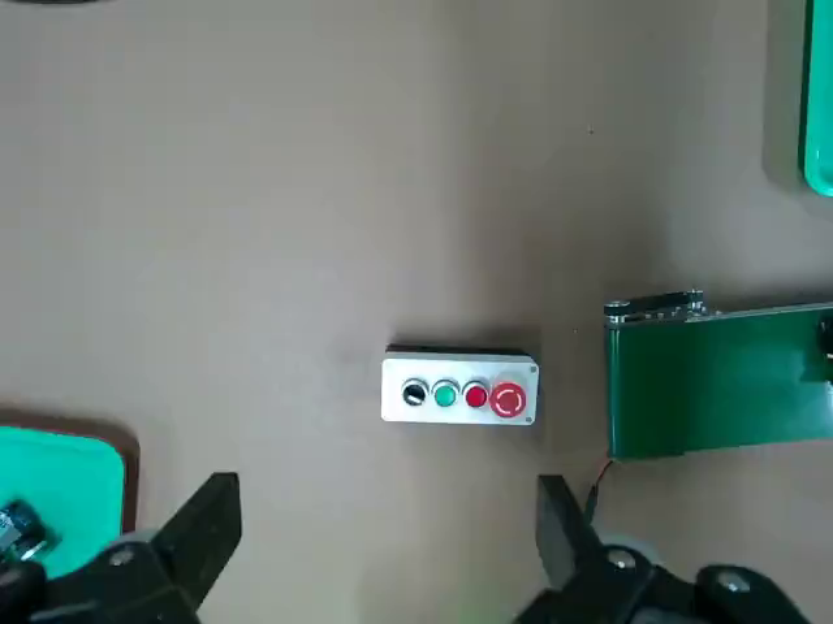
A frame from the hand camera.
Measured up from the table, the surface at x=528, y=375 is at 6.6 centimeters.
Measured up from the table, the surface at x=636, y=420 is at 6.0 centimeters.
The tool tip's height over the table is 44.9 centimeters.
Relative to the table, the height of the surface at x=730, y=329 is 5.9 centimeters.
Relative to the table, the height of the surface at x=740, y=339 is 5.9 centimeters.
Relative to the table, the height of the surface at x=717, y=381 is 6.0 centimeters.
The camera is 59.4 centimeters above the table.
